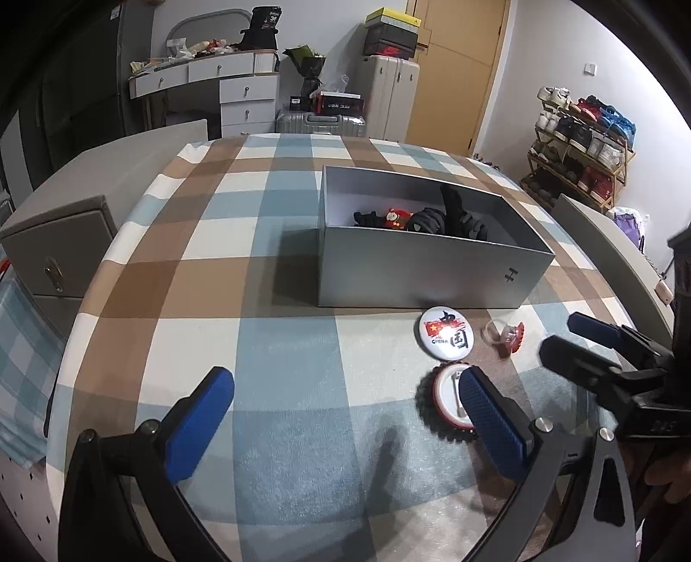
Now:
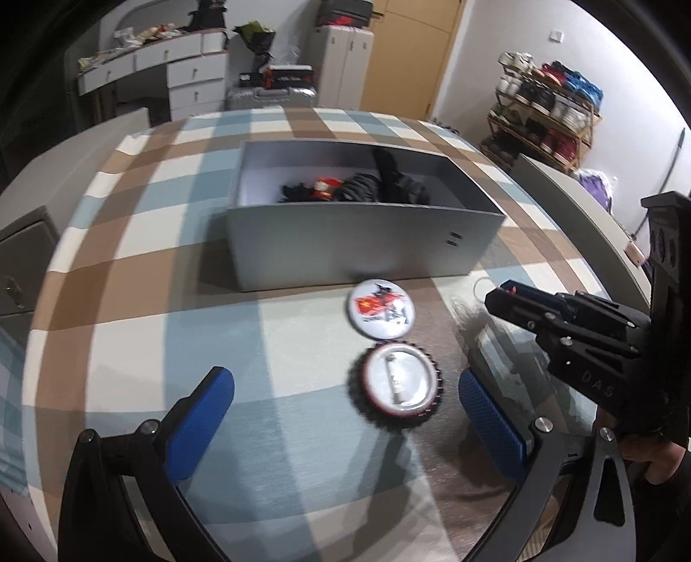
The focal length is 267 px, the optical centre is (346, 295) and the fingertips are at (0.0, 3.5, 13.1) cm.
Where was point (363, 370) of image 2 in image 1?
[434, 386]
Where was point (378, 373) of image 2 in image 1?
[445, 389]
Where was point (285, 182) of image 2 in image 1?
[359, 209]
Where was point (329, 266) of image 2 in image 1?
[401, 290]
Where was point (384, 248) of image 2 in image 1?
[448, 278]
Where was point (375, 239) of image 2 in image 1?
[446, 269]
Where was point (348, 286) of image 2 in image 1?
[416, 311]
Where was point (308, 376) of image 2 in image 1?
[379, 389]
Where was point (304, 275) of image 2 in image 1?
[379, 297]
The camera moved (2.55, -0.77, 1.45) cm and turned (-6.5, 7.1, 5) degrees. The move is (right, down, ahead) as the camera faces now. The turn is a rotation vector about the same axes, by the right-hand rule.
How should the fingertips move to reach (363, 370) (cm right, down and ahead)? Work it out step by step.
In image 1: (434, 386)
Lens distortion: too large to triangulate
Depth by eye ≈ 13.2 cm
Right of the camera = (x - centre x) * depth / focal length = (363 - 346) * 13.2 / 267 = 0.8 cm
Down from the camera = (y - centre y) * depth / focal length = (370 - 295) * 13.2 / 267 = 3.7 cm
From the fingertips = (right, down, depth) - fingertips = (0.8, 3.7, 13.2) - (0.0, 3.5, 13.1) = (0.8, 0.2, 0.1) cm
Would closing now pinch that exact spot? yes
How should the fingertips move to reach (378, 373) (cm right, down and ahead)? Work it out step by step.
In image 1: (445, 389)
Lens distortion: too large to triangulate
Depth by eye ≈ 13.2 cm
Right of the camera = (x - centre x) * depth / focal length = (378 - 346) * 13.2 / 267 = 1.6 cm
Down from the camera = (y - centre y) * depth / focal length = (373 - 295) * 13.2 / 267 = 3.9 cm
From the fingertips = (right, down, depth) - fingertips = (1.6, 3.9, 13.2) - (0.0, 3.5, 13.1) = (1.6, 0.4, 0.1) cm
Would closing now pinch that exact spot? yes
